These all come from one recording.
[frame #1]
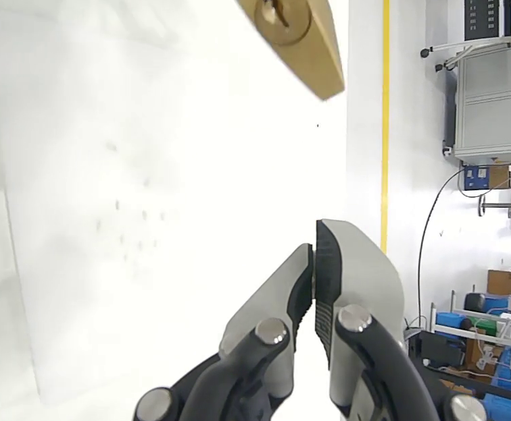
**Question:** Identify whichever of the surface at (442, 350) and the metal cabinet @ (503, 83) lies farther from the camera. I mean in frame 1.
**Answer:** The metal cabinet @ (503, 83).

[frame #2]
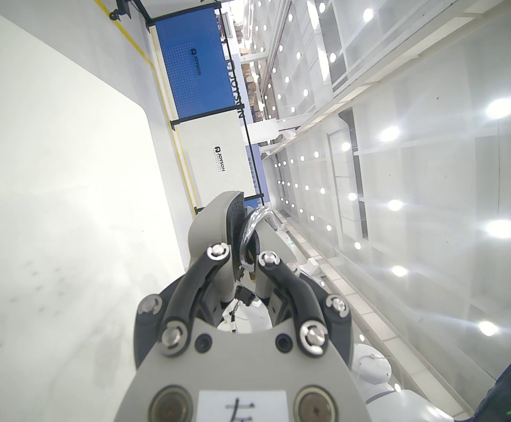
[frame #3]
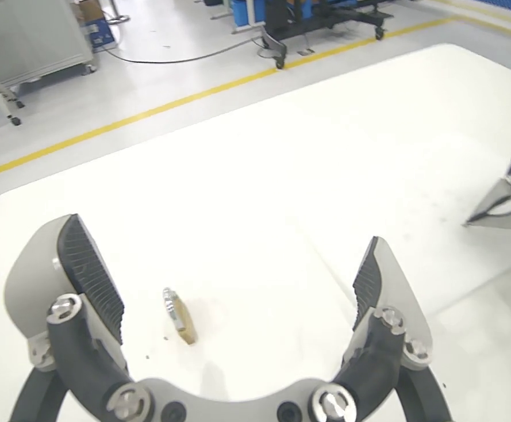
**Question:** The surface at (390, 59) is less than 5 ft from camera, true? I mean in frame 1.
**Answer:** No.

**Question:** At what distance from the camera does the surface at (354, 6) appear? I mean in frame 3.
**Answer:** 9.0 ft.

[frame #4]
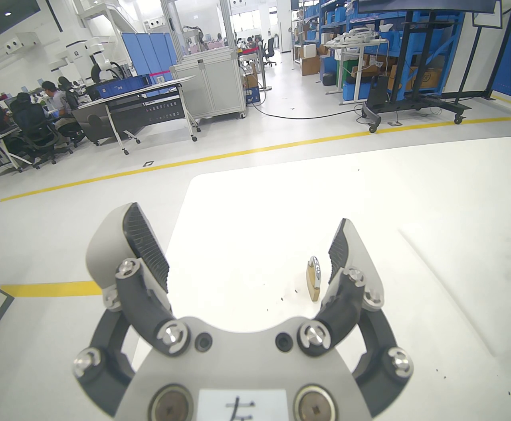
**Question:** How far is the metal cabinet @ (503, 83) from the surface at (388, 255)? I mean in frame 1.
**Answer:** 5.9 ft.

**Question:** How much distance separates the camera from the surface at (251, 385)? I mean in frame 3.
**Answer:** 0.8 ft.

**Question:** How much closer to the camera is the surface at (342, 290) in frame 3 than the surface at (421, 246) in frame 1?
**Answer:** 7.6 ft.

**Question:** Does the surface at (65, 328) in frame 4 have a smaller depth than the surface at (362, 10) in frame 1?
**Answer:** Yes.

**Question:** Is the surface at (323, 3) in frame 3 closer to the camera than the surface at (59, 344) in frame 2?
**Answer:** No.

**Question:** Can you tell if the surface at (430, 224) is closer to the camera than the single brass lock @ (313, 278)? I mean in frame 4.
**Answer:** No.

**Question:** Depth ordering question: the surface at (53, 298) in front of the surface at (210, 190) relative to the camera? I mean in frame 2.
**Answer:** Yes.

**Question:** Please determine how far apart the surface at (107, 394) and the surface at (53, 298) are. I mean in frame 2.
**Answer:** 0.6 ft.

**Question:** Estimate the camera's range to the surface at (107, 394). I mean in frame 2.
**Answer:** 0.9 ft.

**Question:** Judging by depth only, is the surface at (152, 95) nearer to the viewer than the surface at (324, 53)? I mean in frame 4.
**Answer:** Yes.

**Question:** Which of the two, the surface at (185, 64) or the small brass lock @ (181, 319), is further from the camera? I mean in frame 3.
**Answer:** The surface at (185, 64).

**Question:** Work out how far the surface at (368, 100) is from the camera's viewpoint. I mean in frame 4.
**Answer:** 6.8 ft.

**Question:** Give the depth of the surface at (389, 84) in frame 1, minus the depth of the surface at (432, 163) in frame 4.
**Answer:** 5.6 ft.

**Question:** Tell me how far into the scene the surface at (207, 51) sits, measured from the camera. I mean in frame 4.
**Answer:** 7.9 ft.

